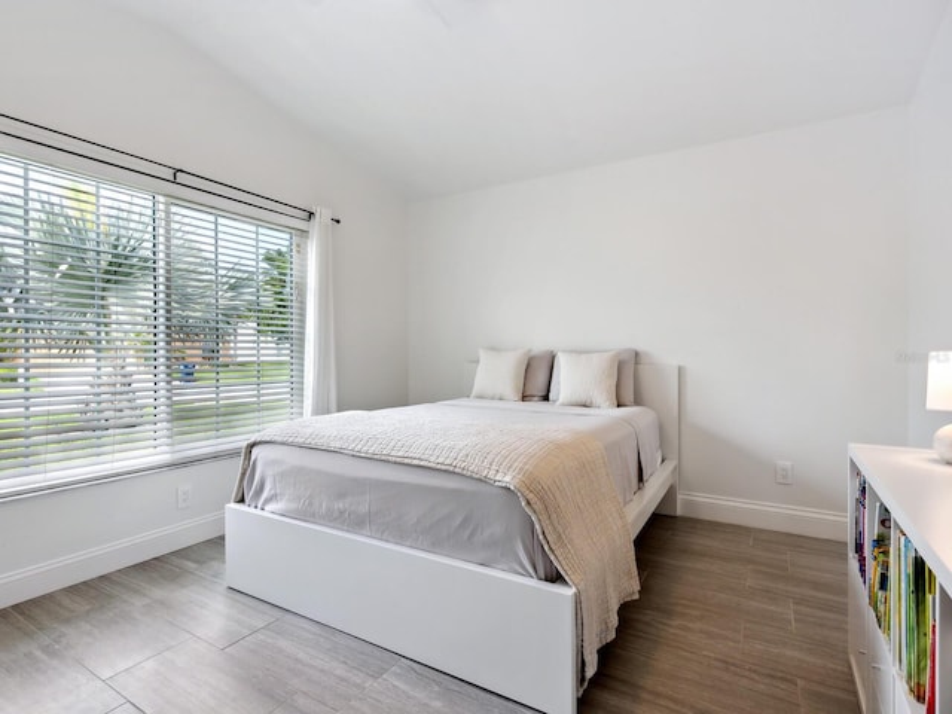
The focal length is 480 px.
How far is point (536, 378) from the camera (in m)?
3.275
